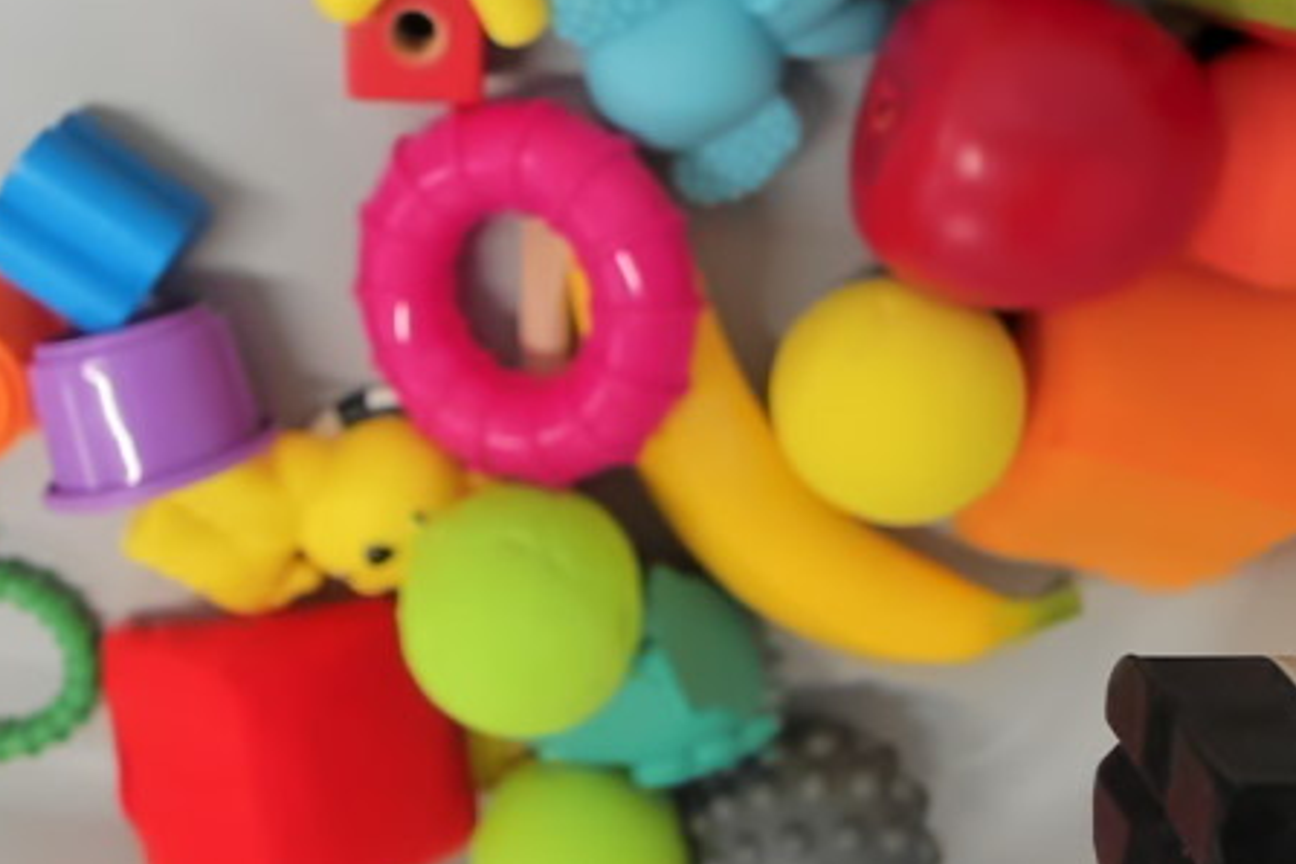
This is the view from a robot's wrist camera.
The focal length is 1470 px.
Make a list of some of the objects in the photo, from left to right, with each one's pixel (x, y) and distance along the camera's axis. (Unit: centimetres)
purple toy cup: [149, 410], 34.9 cm
yellow knobby toy: [265, 532], 37.7 cm
pink toy ring: [442, 181], 34.8 cm
green ball: [520, 610], 33.7 cm
blue rubber toy: [691, 705], 36.6 cm
yellow toy banana: [714, 468], 36.9 cm
yellow ball: [897, 404], 34.4 cm

